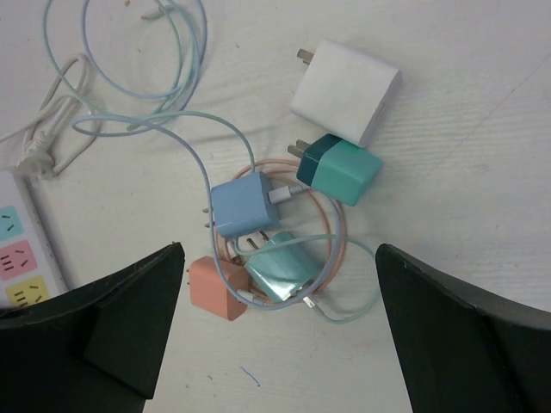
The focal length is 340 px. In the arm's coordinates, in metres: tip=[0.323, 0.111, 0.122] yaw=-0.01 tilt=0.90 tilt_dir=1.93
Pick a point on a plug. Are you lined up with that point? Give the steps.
Plug: pixel (347, 88)
Where the gripper would land if it went straight down: (343, 228)
Gap right in the image: about 0.010 m
Gap up in the image: about 0.093 m
Image right, in the arm's axes = (cos(yaw), sin(yaw)) = (cos(-0.01), sin(-0.01)) = (1.000, -0.010)
Image up, in the arm's axes = (-sin(yaw), cos(yaw)) = (0.010, 1.000)
Move = gap right * image right + gap up * image up = 0.010 * (1.000, -0.010) + 0.093 * (0.010, 1.000) = (0.011, 0.093) m
Goal = tip + move = (0.323, 0.111) + (0.011, 0.093) = (0.334, 0.204) m
Distance to move = sqrt(0.011^2 + 0.093^2) = 0.094 m
Lined up (within 0.02 m)? 0.094 >= 0.02, so no
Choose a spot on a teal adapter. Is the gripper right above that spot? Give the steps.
Teal adapter: pixel (337, 168)
Where the gripper would land if it went straight down: (343, 228)
Gap right in the image: about 0.006 m
Gap up in the image: about 0.042 m
Image right, in the arm's axes = (cos(yaw), sin(yaw)) = (cos(-0.01), sin(-0.01)) = (1.000, -0.010)
Image up, in the arm's axes = (-sin(yaw), cos(yaw)) = (0.010, 1.000)
Move = gap right * image right + gap up * image up = 0.006 * (1.000, -0.010) + 0.042 * (0.010, 1.000) = (0.006, 0.042) m
Goal = tip + move = (0.323, 0.111) + (0.006, 0.042) = (0.329, 0.153) m
Distance to move = sqrt(0.006^2 + 0.042^2) = 0.042 m
Lined up (within 0.02 m)? 0.042 >= 0.02, so no
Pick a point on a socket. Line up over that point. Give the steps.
Socket: pixel (18, 260)
Where the gripper would land if it went straight down: (343, 228)
Gap right in the image: about -0.349 m
Gap up in the image: about -0.048 m
Image right, in the arm's axes = (cos(yaw), sin(yaw)) = (cos(-0.01), sin(-0.01)) = (1.000, -0.010)
Image up, in the arm's axes = (-sin(yaw), cos(yaw)) = (0.010, 1.000)
Move = gap right * image right + gap up * image up = -0.349 * (1.000, -0.010) + (-0.048) * (0.010, 1.000) = (-0.349, -0.045) m
Goal = tip + move = (0.323, 0.111) + (-0.349, -0.045) = (-0.026, 0.066) m
Distance to move = sqrt((-0.349)^2 + (-0.045)^2) = 0.352 m
Lined up before moving (within 0.02 m)? 0.352 >= 0.02, so no
